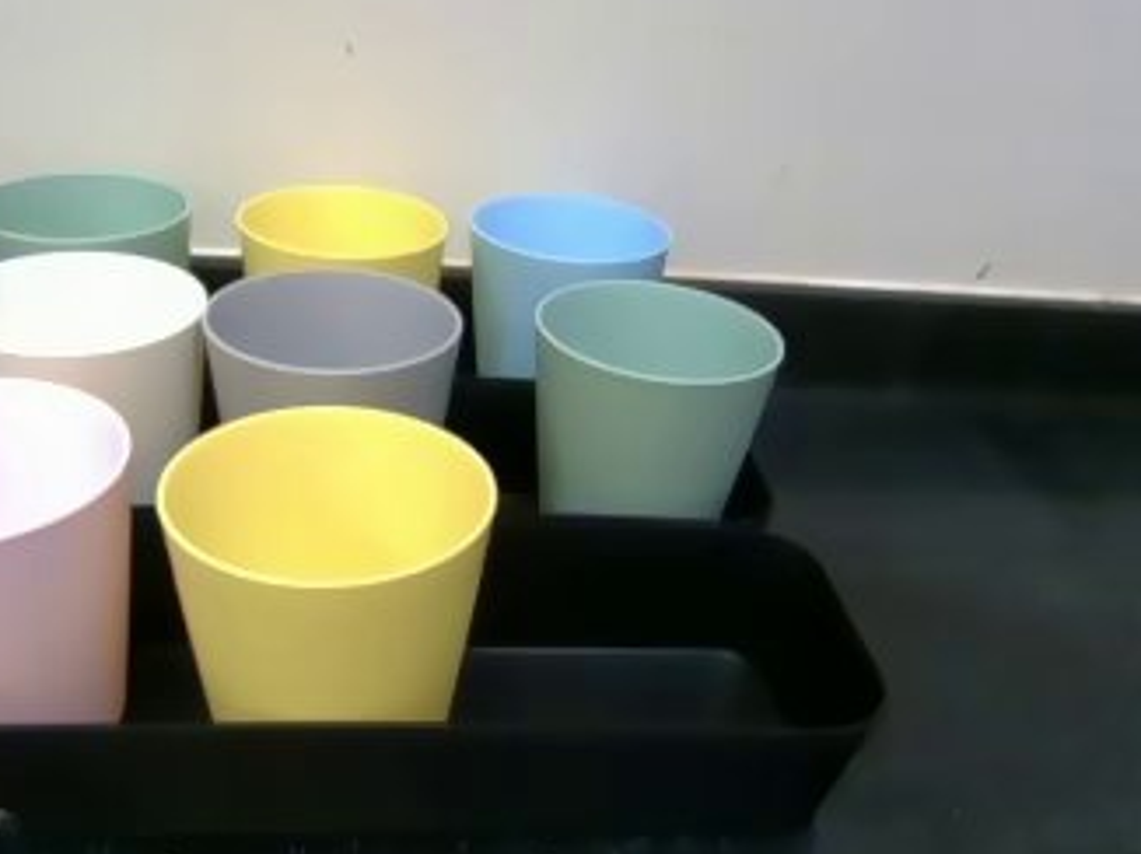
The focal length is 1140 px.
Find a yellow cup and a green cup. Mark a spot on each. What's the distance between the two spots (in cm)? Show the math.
Yellow cup: at (323, 502), depth ≈ 30.7 cm
Green cup: at (642, 334), depth ≈ 40.4 cm
Offset across the image ≈ 11.6 cm
Depth offset = 40.4 − 30.7 = 9.7 cm
Total distance = √(offset across the image² + depth offset²) = √(11.6² + 9.7²) = 15.1 cm
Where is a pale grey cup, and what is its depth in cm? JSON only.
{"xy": [330, 337], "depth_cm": 38.6}
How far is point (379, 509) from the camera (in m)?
0.308
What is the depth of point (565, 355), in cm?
35.5
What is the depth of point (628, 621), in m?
0.361
